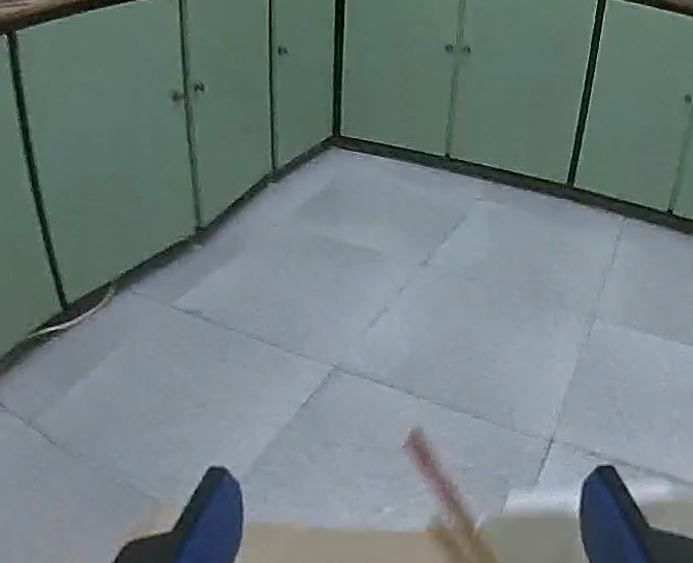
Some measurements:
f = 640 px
The point at (472, 24) is how far from the camera?
2.02 m
The point at (168, 5) closer than the point at (474, 141)? Answer yes or no.
yes
what depth is the point at (48, 33) at
1.20 m
